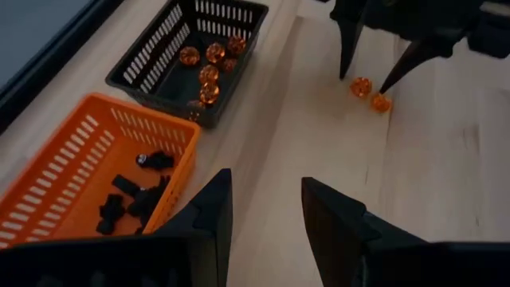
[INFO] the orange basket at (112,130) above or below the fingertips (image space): above
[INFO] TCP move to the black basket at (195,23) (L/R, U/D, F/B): 3.5 inches left / 3.6 inches up / 10.4 inches forward
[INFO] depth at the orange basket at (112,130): 10.1 inches
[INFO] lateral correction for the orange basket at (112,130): left
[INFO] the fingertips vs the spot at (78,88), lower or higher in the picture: lower
